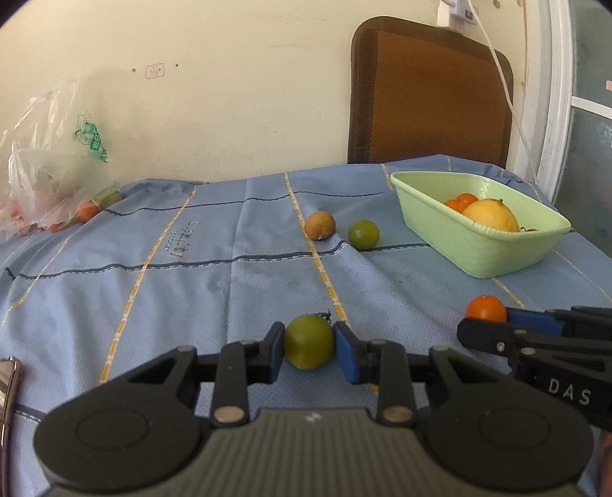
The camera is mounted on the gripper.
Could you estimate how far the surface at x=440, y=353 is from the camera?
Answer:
About 8.8 cm.
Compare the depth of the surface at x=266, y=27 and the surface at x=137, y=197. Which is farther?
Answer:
The surface at x=137, y=197.
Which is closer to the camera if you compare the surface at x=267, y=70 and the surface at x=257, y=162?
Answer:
The surface at x=267, y=70.
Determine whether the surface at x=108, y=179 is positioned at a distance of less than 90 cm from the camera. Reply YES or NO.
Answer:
YES.
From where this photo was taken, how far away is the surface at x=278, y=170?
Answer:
About 47.0 cm.
